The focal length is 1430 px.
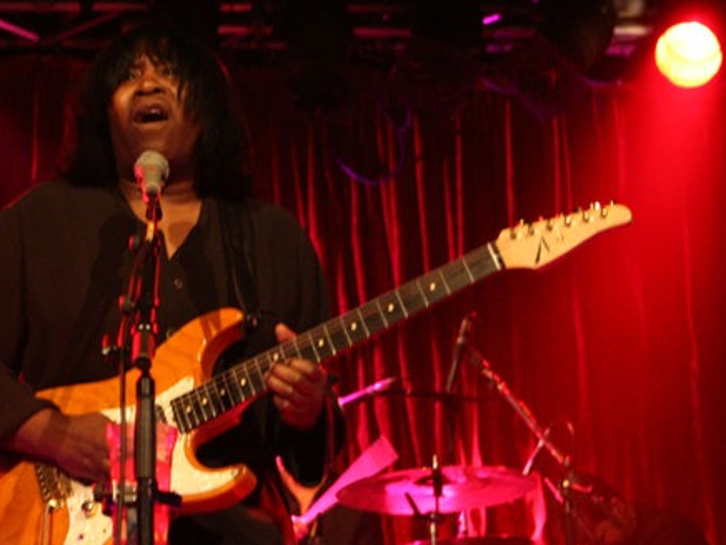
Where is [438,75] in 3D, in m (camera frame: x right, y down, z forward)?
(0.45, -1.17, 8.51)

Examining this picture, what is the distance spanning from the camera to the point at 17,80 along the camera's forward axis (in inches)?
368

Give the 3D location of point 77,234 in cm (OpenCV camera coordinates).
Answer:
(-69, -9, 342)

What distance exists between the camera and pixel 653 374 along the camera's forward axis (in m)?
9.45

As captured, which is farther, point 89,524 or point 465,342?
point 465,342

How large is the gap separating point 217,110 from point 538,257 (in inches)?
36.5

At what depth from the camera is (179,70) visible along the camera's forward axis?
3.77 meters

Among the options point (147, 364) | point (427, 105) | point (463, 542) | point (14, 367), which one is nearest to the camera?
point (147, 364)

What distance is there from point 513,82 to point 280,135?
1.58 m

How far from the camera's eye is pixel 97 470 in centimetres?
305

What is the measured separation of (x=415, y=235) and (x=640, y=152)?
64.9 inches

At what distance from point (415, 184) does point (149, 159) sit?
6533 millimetres

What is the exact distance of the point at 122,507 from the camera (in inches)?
108

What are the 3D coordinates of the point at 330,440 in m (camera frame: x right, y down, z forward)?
(-0.07, 0.39, 3.29)

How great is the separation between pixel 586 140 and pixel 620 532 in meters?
2.86

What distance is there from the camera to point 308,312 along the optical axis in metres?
3.50

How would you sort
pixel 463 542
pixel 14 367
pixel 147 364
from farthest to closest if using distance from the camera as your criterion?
pixel 463 542 > pixel 14 367 > pixel 147 364

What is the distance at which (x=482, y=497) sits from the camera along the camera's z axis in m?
6.99

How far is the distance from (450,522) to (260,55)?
337 cm

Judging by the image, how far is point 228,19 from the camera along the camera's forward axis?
28.7 feet

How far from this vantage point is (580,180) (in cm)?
966

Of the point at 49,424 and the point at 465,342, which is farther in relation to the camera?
the point at 465,342
